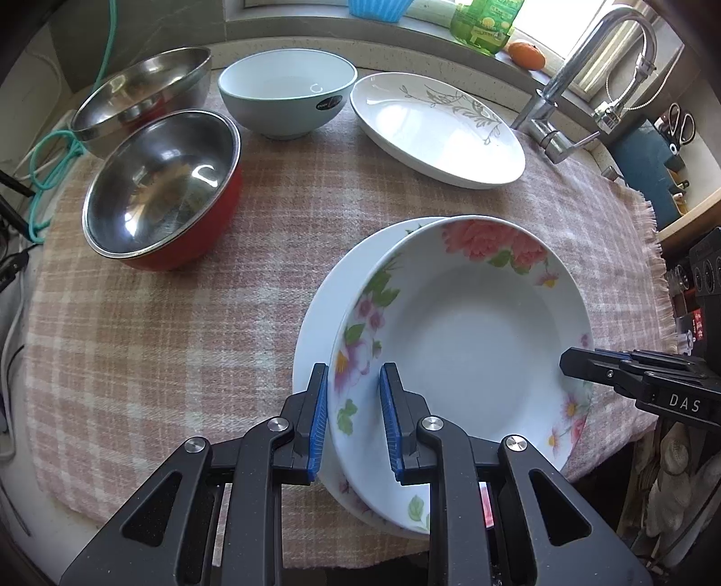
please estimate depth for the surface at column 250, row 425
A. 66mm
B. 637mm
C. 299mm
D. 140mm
D
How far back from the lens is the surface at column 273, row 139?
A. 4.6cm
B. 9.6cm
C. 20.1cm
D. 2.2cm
C
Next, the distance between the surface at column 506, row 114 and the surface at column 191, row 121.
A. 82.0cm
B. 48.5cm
B
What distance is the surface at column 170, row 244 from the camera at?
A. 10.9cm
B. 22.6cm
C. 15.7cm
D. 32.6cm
A
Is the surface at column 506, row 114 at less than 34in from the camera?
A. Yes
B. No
A
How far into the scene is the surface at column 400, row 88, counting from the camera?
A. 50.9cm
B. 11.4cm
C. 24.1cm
C
